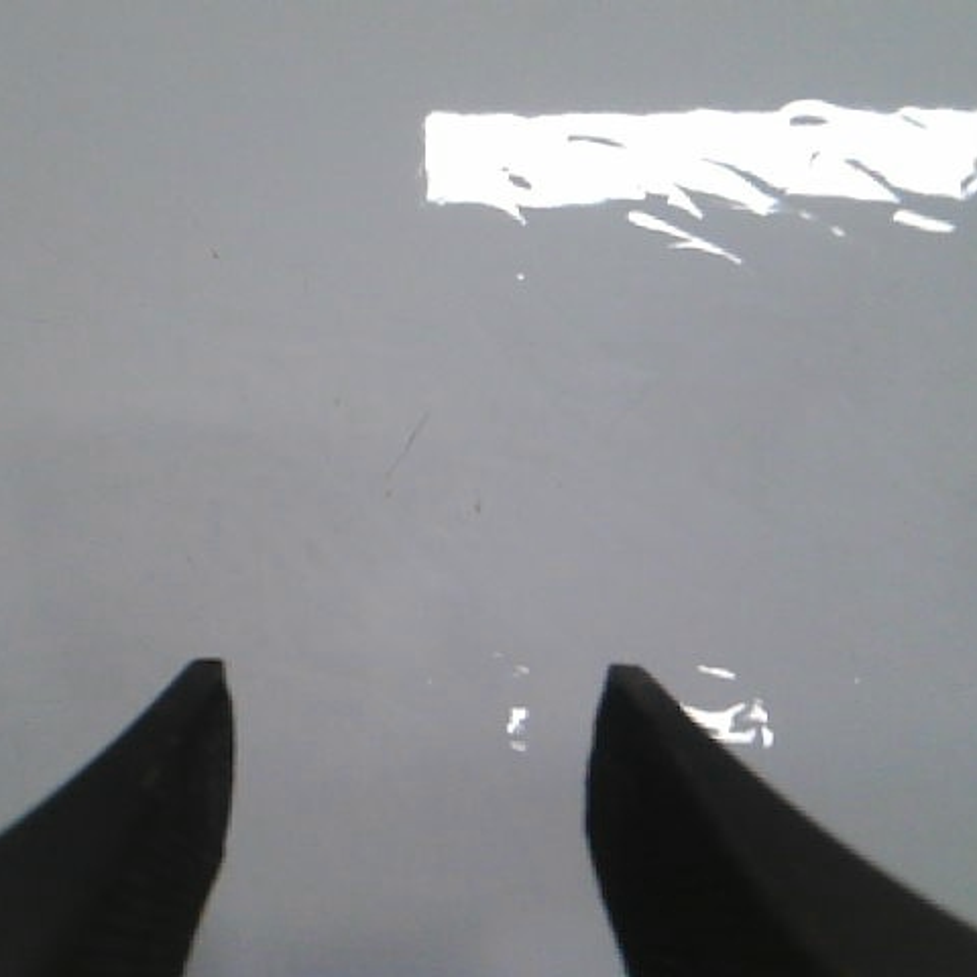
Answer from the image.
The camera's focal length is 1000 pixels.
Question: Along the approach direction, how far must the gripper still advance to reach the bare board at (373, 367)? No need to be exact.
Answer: Approximately 11 cm

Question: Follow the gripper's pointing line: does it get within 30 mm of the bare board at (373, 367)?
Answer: Yes

